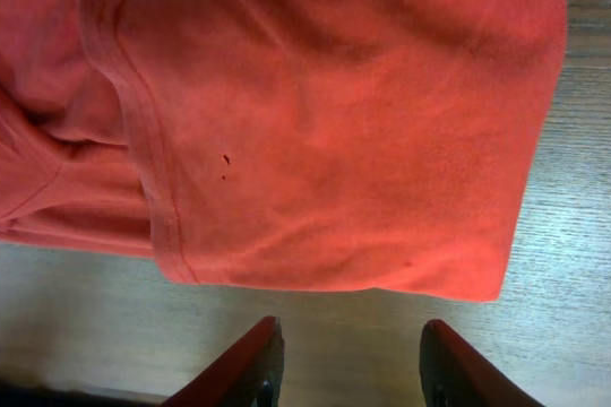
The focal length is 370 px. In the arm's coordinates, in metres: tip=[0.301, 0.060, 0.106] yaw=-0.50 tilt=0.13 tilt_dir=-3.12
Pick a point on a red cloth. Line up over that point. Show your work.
Red cloth: pixel (280, 145)
Going straight down, the gripper lands at: (374, 179)
Gap right in the image ≈ -0.045 m
Gap up in the image ≈ 0.016 m
Image right, in the arm's axes = (cos(yaw), sin(yaw)) = (cos(-0.50), sin(-0.50)) = (0.878, -0.479)
Image up, in the arm's axes = (-sin(yaw), cos(yaw)) = (0.479, 0.878)
Move = gap right · image right + gap up · image up = -0.045 · (0.878, -0.479) + 0.016 · (0.479, 0.878) = (-0.032, 0.036) m
Goal = tip + move = (0.301, 0.060) + (-0.032, 0.036) = (0.269, 0.096) m
Distance to move = √((-0.032)² + 0.036²) = 0.048 m
Already lined up (within 0.02 m)? 0.048 ≥ 0.02, so no
